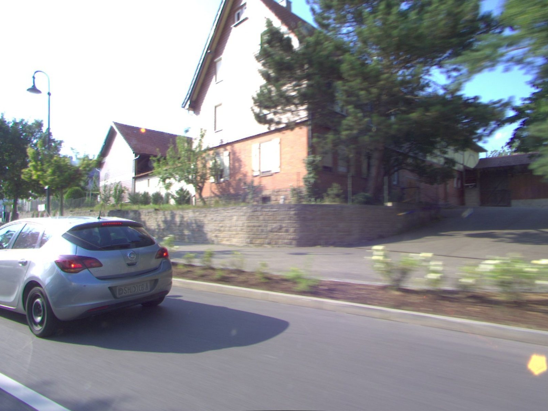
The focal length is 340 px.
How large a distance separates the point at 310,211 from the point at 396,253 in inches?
147

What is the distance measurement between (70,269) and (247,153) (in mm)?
15644

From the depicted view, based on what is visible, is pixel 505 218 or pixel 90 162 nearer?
pixel 90 162

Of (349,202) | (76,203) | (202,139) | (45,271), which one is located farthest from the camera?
(76,203)

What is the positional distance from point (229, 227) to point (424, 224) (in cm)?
951

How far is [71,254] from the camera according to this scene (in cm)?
412

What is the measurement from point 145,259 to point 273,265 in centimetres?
477

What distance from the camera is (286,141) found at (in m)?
17.0

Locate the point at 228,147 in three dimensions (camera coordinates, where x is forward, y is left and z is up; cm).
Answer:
(2048, 273, 339)

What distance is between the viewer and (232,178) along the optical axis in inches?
791

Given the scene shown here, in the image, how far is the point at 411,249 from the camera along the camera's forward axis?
1151cm

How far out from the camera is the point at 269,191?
1757 centimetres

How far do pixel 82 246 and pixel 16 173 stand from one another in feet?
60.1

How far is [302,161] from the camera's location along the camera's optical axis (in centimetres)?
1616

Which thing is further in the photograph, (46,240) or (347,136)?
(347,136)

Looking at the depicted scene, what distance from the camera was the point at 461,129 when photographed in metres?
11.7

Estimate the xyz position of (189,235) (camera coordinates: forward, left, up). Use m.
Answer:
(17.51, 4.36, -1.47)

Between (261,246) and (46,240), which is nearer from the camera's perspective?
(46,240)

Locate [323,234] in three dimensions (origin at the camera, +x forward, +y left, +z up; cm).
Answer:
(1329, -196, -112)

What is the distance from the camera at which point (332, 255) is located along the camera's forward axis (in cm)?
1055

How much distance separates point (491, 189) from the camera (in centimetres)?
3445

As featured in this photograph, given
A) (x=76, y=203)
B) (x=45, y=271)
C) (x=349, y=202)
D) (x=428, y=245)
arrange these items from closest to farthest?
(x=45, y=271), (x=428, y=245), (x=349, y=202), (x=76, y=203)

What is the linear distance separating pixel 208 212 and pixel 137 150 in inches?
758
